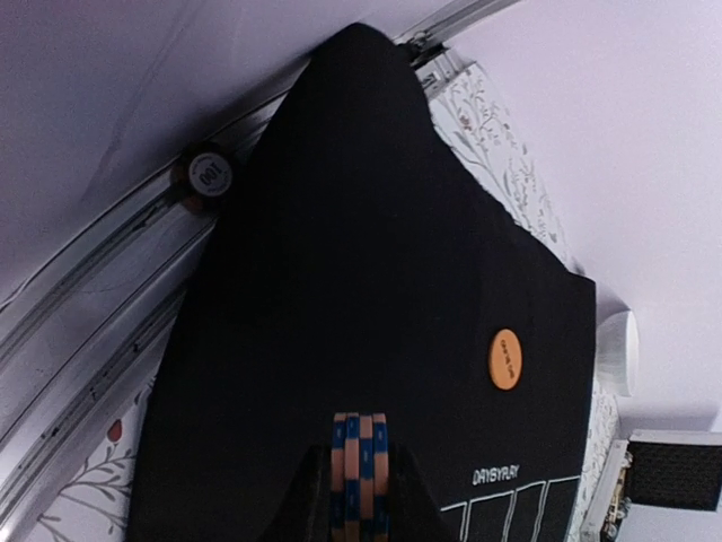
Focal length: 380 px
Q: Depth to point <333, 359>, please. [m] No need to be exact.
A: 0.18 metres.
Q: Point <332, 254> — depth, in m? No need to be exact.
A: 0.18 metres.
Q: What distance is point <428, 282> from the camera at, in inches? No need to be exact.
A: 9 inches.
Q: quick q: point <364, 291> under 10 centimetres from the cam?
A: No.
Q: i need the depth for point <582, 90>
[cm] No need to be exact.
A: 32 centimetres.
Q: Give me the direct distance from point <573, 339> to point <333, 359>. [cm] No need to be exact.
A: 33 centimetres.
